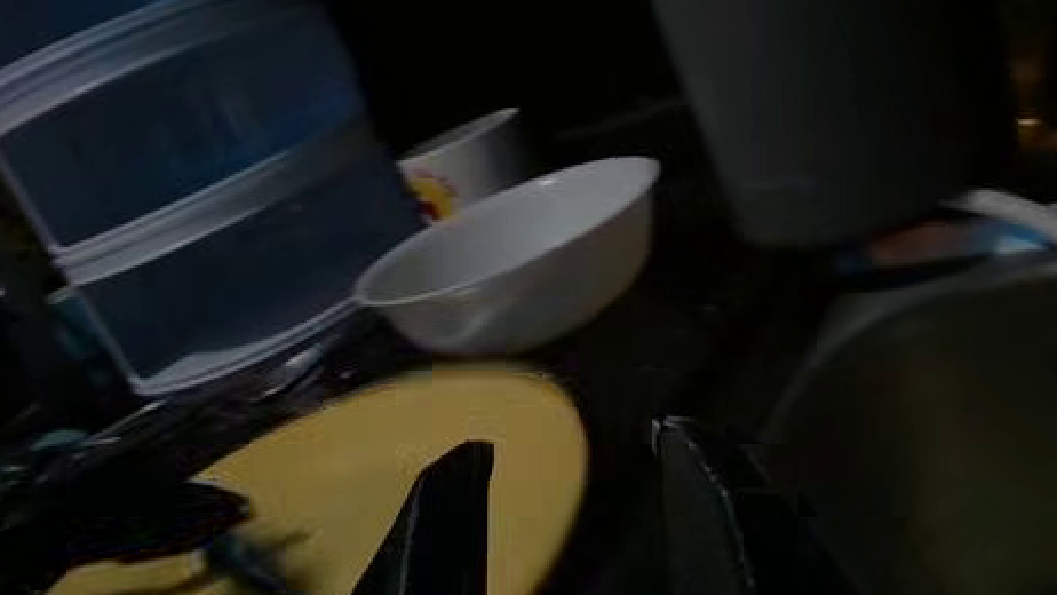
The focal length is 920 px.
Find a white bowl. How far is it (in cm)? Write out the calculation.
Pixel: (509, 275)
Edge pixels: (395, 325), (651, 208)
Apparent size = √((651 - 395)² + (325 - 208)²) = 281 px
True size ≈ 12.6 cm
Depth = focal length × true size / apparent size = 920 × 12.6 / 281 = 41.3 cm
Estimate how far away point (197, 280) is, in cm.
57.6
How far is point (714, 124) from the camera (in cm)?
40.8
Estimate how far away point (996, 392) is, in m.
0.373
